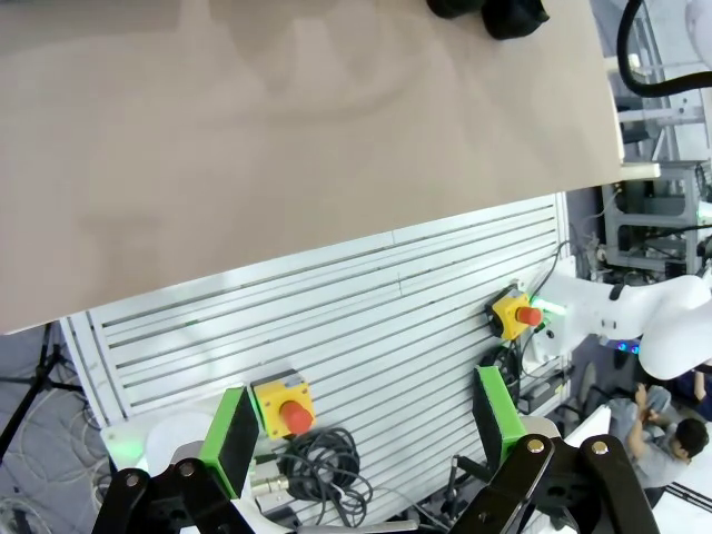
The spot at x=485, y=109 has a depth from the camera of 56 cm.
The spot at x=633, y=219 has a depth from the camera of 210 cm.
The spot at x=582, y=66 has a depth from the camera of 70 cm.
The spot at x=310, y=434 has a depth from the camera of 64 cm.
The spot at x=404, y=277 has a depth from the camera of 70 cm.
